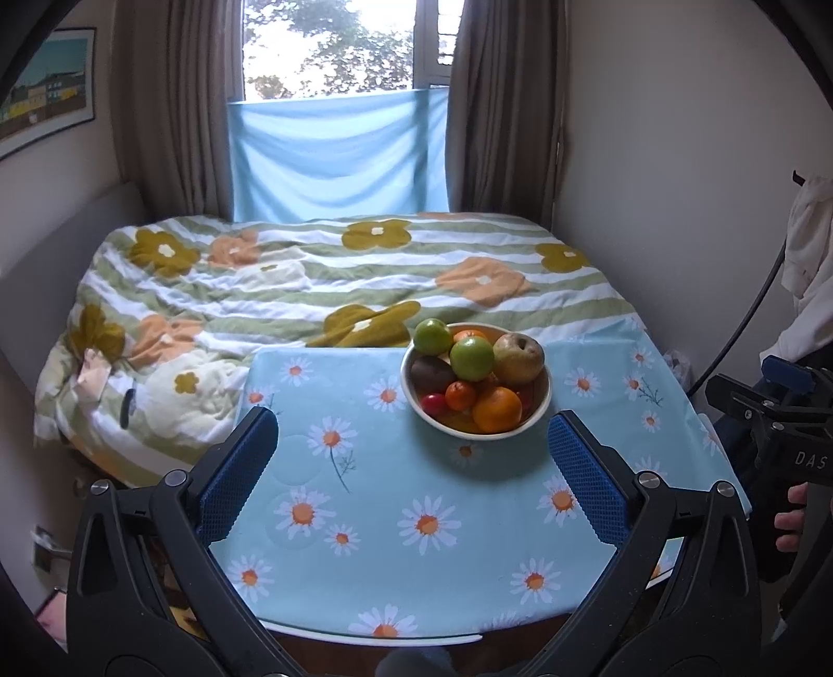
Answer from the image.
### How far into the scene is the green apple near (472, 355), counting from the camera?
Roughly 36.7cm

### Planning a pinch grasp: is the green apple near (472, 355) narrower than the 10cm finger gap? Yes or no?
Yes

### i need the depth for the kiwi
Roughly 39.0cm

